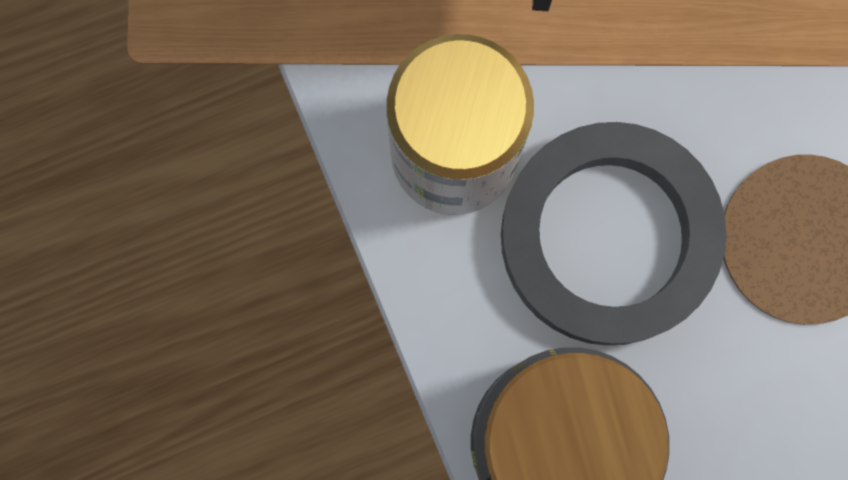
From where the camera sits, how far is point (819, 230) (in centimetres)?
77.0

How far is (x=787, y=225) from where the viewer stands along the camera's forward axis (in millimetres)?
770

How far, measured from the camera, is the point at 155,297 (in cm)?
162.2

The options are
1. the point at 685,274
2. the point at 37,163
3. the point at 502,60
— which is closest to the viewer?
the point at 502,60

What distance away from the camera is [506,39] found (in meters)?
0.784

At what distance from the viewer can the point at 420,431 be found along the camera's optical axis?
1.605 m

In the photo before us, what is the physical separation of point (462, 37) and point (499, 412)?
0.169 meters

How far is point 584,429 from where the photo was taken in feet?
2.182

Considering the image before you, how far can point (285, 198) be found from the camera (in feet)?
5.365

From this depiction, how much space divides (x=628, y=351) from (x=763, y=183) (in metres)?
0.113

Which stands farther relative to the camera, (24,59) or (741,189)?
(24,59)

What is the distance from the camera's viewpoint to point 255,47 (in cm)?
78.3

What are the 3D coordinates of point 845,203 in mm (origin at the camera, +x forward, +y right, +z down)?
(772, 219, -19)

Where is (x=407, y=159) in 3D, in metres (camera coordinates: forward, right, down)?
(0.663, -0.007, -0.036)

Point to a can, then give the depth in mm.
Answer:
(458, 122), 656 mm

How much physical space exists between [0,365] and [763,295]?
106.3 centimetres

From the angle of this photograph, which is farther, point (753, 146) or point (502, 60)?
point (753, 146)

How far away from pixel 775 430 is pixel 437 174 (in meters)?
0.239
